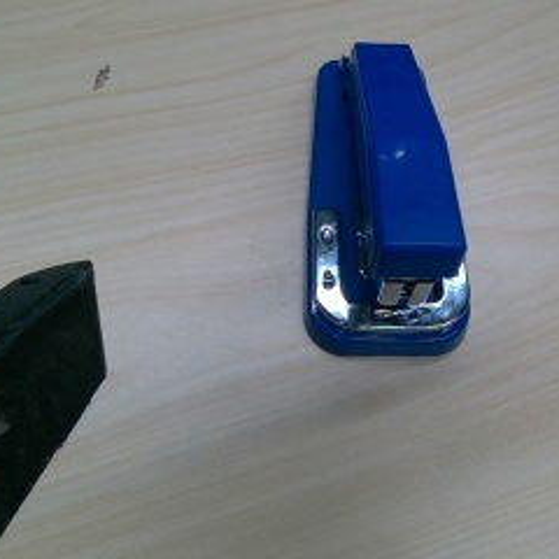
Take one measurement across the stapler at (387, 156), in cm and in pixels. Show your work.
True size: about 11.3 cm
Opposite edges: (387, 45), (387, 352)
Size in pixels = 352 - 45 = 307 px
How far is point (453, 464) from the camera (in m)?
0.16
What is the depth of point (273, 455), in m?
0.16
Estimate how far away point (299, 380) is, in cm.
17.4
